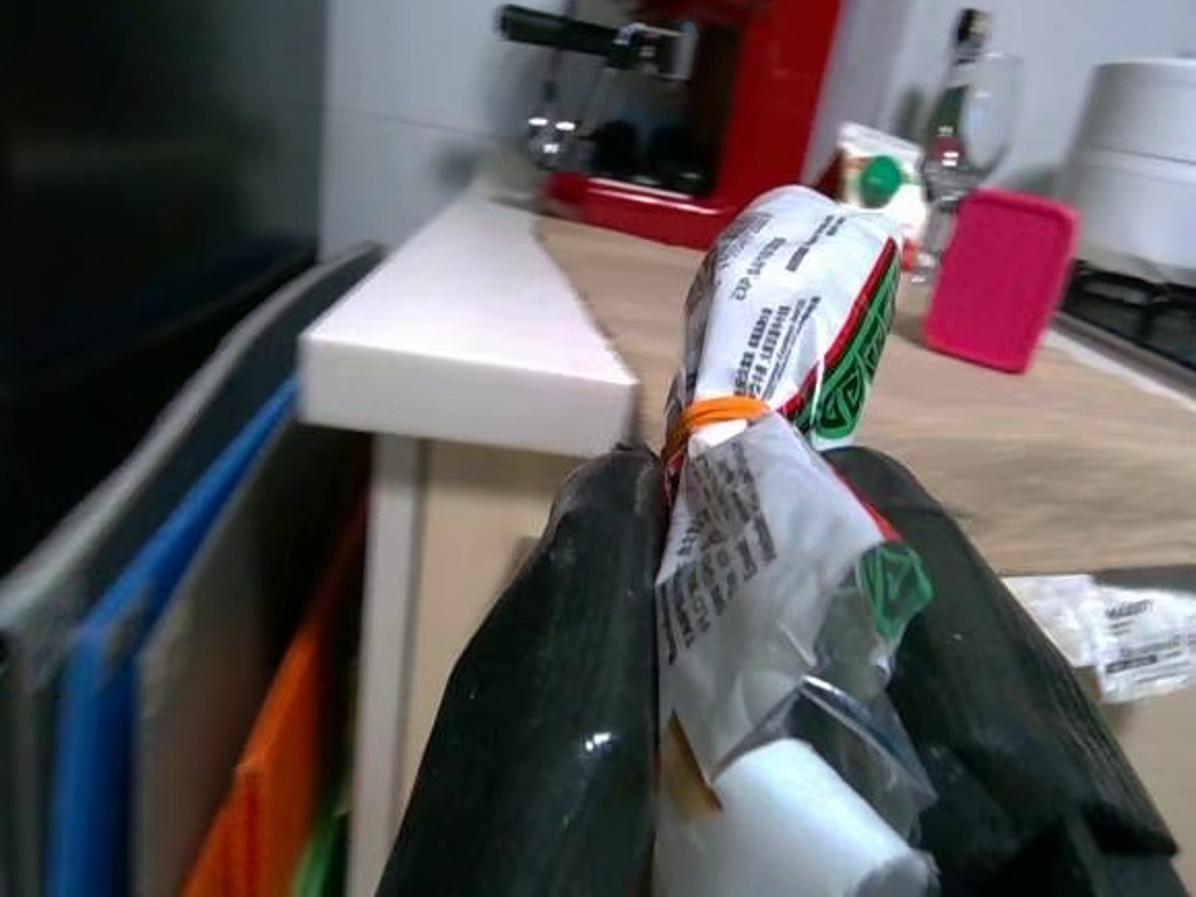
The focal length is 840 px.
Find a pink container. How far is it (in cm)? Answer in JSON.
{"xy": [1006, 257], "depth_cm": 45.3}
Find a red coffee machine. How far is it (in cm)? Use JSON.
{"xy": [759, 44], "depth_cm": 61.9}
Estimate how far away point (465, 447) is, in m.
0.34
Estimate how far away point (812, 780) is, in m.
0.06
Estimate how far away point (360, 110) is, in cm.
81.4
